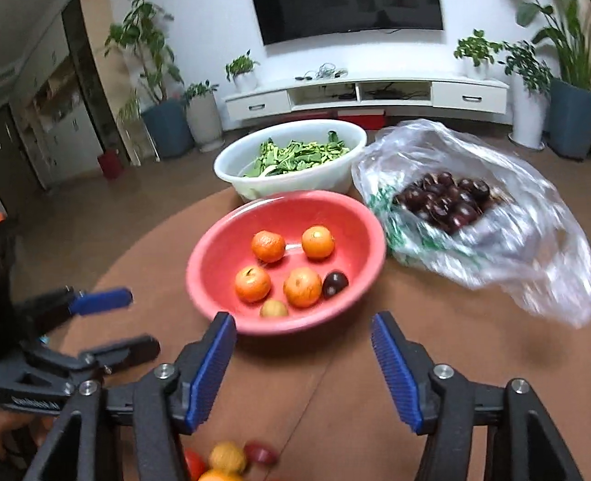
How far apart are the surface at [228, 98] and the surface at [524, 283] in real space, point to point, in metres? Looks like 2.211 metres.
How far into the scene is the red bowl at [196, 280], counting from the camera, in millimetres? I'd say 256 millimetres.
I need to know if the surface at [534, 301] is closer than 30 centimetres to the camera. yes
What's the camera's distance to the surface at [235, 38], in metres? The camera is 1.794 metres from the surface at [235, 38].
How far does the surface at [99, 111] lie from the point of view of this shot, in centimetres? 236.8 centimetres or so.
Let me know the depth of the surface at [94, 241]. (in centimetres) That's 159.8 centimetres.
